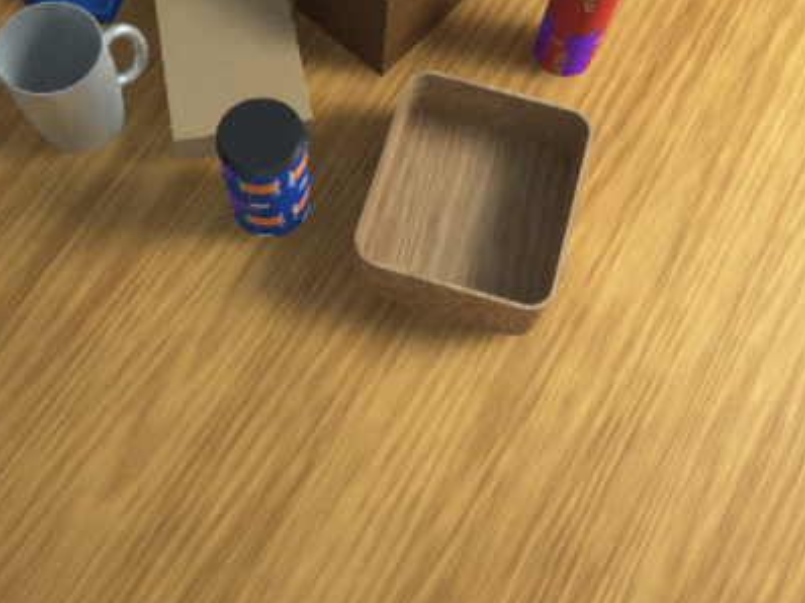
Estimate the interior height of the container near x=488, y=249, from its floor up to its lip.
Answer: roughly 2.5 inches
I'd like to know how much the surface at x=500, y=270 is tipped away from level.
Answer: roughly 0°
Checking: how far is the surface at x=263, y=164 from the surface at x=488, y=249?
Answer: roughly 8.4 inches
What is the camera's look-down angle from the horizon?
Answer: roughly 71°
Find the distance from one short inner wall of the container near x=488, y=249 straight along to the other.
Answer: roughly 6.7 inches
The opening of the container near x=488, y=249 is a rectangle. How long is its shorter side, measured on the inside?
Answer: roughly 5.8 inches
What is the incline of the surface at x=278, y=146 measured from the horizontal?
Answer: roughly 0°
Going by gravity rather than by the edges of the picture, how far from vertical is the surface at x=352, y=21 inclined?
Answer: roughly 0°
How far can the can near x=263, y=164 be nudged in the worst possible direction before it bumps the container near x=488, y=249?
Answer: roughly 2.0 inches
